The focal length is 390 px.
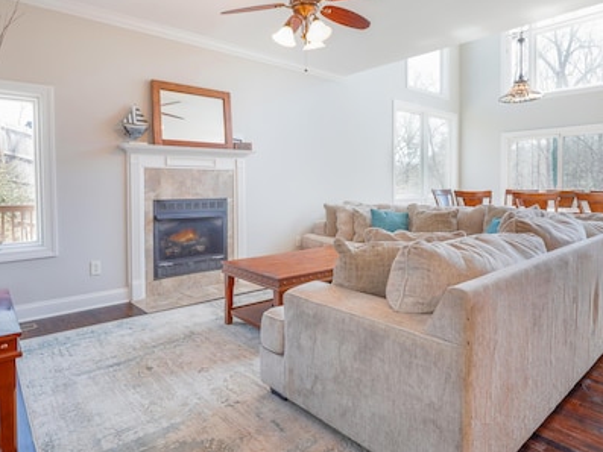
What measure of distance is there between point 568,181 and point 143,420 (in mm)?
7137

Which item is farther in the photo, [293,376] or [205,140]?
[205,140]

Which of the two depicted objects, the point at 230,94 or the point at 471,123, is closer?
the point at 230,94

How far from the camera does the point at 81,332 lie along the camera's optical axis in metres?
3.02

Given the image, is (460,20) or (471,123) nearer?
(460,20)

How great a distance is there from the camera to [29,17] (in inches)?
119

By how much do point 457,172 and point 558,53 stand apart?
8.35 feet

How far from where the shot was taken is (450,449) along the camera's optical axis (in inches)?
55.7

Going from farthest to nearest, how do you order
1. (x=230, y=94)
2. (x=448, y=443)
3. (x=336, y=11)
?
(x=230, y=94) > (x=336, y=11) > (x=448, y=443)

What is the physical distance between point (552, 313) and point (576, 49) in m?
6.49

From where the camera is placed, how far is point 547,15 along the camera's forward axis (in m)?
3.61

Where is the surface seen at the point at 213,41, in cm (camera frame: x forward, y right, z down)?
(413, -97, -203)

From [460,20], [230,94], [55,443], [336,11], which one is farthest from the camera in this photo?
[230,94]

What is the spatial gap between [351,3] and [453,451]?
3293mm

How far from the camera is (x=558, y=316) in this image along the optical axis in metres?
1.91

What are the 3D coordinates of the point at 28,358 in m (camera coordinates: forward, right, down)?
(2.60, -1.80, 0.86)

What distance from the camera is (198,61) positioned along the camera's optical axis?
161 inches

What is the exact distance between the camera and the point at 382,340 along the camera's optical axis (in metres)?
1.56

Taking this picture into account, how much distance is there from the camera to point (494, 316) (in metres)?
1.43

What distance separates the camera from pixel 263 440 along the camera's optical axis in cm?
183

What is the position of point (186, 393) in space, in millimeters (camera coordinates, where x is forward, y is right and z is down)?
(2220, -637, 903)

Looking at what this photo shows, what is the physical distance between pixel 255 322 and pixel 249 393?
2.78 ft

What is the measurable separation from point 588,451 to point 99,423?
7.20ft
